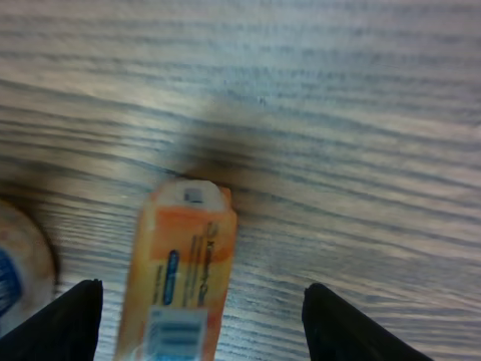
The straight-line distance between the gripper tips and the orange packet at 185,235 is 2.5 cm.
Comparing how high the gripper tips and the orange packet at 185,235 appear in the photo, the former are lower.
